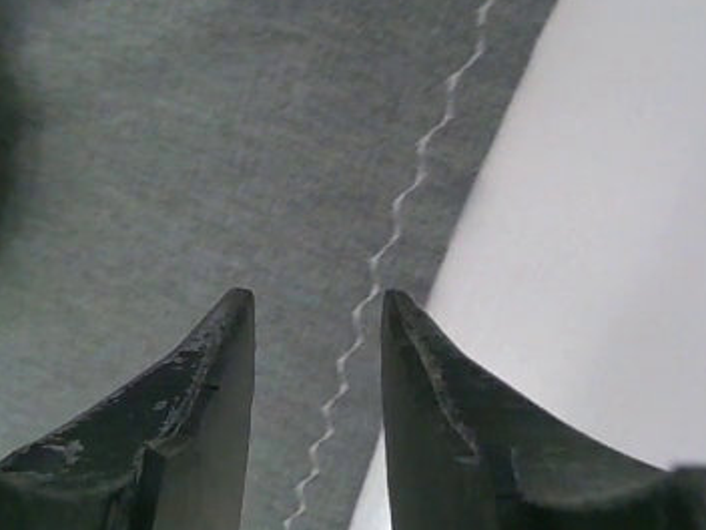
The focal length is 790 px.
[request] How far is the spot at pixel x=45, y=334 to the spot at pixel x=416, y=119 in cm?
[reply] 18.2
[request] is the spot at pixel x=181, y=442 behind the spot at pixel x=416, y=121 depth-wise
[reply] no
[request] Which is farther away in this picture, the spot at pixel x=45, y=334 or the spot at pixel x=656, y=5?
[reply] spot at pixel x=45, y=334
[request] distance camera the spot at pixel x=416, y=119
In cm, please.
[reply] 25.2
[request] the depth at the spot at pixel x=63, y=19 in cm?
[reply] 26.6
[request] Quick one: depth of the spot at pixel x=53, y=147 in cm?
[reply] 28.8
